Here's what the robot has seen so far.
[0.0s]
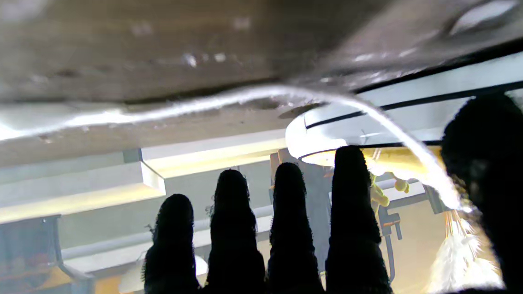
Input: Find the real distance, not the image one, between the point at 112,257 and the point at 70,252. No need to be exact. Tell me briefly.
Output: 6 centimetres or so.
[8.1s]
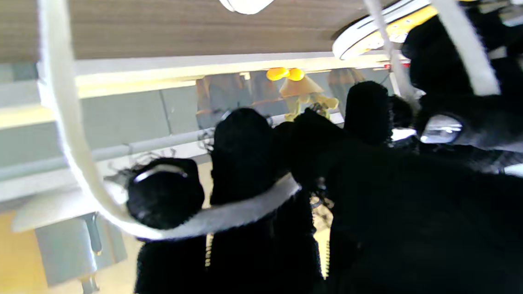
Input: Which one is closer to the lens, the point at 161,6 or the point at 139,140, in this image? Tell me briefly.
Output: Going with the point at 161,6.
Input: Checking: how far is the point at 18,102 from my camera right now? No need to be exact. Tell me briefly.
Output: Roughly 35 centimetres from the viewpoint.
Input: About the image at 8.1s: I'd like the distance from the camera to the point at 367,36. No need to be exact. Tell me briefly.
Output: About 44 centimetres from the camera.
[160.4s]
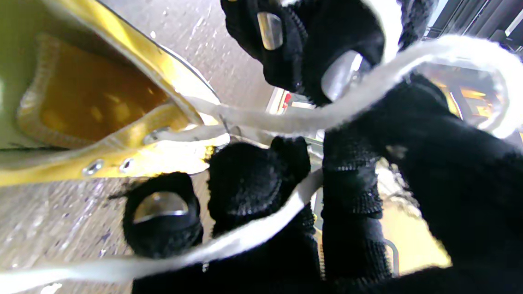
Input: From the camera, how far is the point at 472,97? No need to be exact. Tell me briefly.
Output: 72 centimetres from the camera.
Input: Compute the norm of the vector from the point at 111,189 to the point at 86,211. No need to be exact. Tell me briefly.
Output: 2 centimetres or so.
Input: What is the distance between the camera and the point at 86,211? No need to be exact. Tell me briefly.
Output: Its depth is about 16 centimetres.
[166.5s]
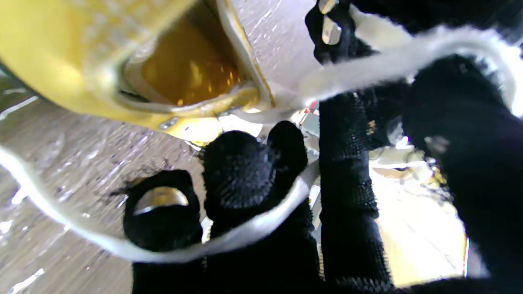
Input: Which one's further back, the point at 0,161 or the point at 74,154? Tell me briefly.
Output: The point at 74,154, I'd say.
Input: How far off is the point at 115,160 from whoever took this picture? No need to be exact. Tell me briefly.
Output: About 16 centimetres.
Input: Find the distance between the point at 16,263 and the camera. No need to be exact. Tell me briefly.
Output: About 13 centimetres from the camera.
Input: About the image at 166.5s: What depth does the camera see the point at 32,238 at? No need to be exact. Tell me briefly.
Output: About 13 centimetres.
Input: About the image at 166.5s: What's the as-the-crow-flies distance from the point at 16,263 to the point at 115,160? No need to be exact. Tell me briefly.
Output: Just about 7 centimetres.
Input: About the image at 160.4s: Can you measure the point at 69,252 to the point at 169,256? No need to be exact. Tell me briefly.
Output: Best guess: 13 centimetres.
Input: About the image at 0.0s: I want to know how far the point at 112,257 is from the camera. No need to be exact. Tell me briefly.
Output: I'd estimate 42 centimetres.
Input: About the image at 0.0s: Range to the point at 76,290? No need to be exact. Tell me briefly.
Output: That's 40 centimetres.
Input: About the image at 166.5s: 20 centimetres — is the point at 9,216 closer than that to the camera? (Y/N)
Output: Y
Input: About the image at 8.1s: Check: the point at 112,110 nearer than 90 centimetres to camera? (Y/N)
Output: Y
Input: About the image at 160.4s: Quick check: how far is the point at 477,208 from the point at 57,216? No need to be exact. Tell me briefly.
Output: It comes to 18 centimetres.
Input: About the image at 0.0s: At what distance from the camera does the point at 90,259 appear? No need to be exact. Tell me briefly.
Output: I'd estimate 41 centimetres.
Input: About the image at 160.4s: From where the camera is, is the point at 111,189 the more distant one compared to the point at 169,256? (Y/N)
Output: Y
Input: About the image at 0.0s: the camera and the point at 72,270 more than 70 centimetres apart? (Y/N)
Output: N
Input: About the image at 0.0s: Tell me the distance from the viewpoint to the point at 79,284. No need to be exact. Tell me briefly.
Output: Depth: 41 centimetres.
